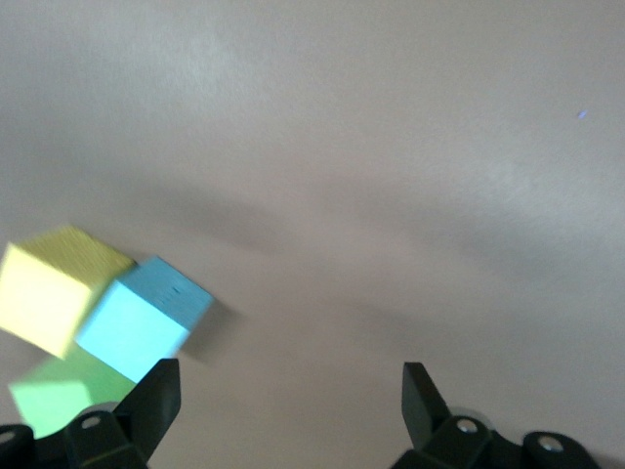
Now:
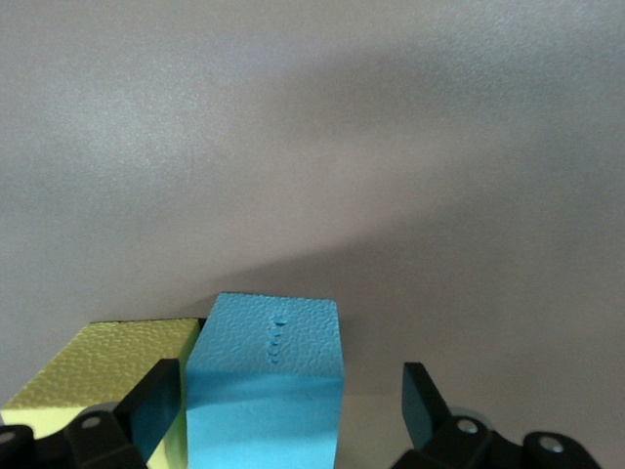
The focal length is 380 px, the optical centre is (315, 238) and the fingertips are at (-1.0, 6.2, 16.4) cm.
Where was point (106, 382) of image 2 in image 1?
[71, 266]
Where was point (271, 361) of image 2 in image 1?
[159, 304]
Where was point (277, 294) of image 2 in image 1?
[185, 274]
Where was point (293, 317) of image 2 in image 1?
[185, 291]
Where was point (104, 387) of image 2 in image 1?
[68, 267]
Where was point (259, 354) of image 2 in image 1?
[156, 297]
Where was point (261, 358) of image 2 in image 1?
[156, 300]
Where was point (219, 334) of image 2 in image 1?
[142, 276]
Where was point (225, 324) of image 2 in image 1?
[148, 273]
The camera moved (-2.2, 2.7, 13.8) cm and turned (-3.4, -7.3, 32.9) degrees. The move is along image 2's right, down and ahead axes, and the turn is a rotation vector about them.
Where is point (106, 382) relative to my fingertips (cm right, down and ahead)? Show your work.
Same point in image 1: (71, 266)
Lens distortion: small
Without the rotation = (71, 266) rotated by (3.4, 7.3, -32.9) degrees = (178, 349)
Parallax in x = 178 − 106 = 72 px
Pixels from centre = 178 − 315 = -137 px
Depth = (focal length × move right − pixels from centre × move ahead) ÷ parallax = (380 × (-2.2) − (-137) × 13.8) ÷ 72 = (-836 − (-1890.6)) ÷ 72 = 1054.6 ÷ 72 = 14.6 cm
Right of the camera = (x − centre x) × depth ÷ focal length = (106 − 315) × 14.6 ÷ 380 = -8.0 cm
Down from the camera = (y − centre y) × depth ÷ focal length = (382 − 238) × 14.6 ÷ 380 = 5.5 cm
From the fingertips = (right, down, depth) − fingertips = (-8.0, 5.5, 14.6) − (-1.0, 6.2, 16.4) = (-7.0, -0.7, -1.8) cm
Would the fingertips close on that exact spot? no
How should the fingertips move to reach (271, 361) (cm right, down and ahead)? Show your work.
Same point in image 1: (159, 304)
Lens distortion: small, but the shift is too small to rely on once the turn is undone
Depth ≈ 14.5 cm
Right of the camera = (x − centre x) × depth ÷ focal length = (271 − 315) × 14.5 ÷ 380 = -1.7 cm
Down from the camera = (y − centre y) × depth ÷ focal length = (361 − 238) × 14.5 ÷ 380 = 4.7 cm
From the fingertips = (right, down, depth) − fingertips = (-1.7, 4.7, 14.5) − (-1.0, 6.2, 16.4) = (-0.7, -1.5, -1.9) cm
Would the fingertips close on that exact spot? maybe
